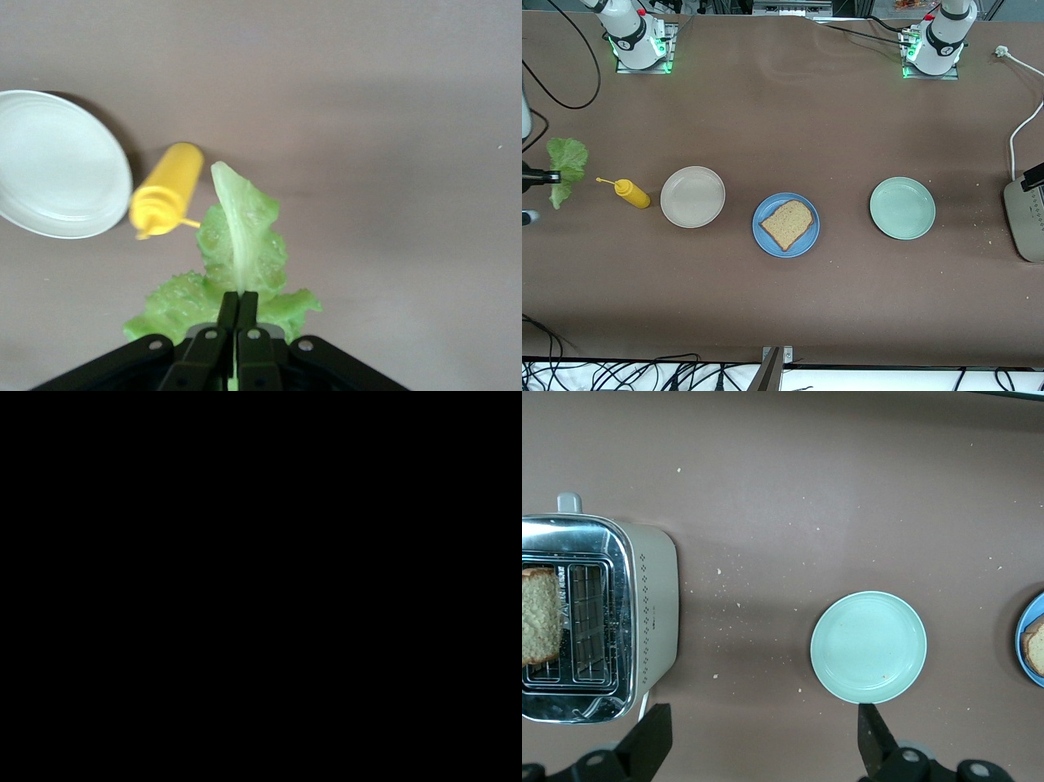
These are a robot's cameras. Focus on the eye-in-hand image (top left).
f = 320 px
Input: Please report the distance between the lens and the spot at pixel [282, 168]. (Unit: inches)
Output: 16.3 inches
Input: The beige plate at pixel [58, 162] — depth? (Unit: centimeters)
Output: 39.8 centimeters
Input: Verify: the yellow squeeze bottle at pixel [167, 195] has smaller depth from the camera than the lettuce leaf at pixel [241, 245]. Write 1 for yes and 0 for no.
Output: 0
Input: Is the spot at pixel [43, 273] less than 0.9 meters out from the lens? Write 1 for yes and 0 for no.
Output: 1
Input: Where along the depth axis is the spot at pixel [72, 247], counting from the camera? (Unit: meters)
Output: 0.469 meters
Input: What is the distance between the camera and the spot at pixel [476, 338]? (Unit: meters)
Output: 0.578 meters
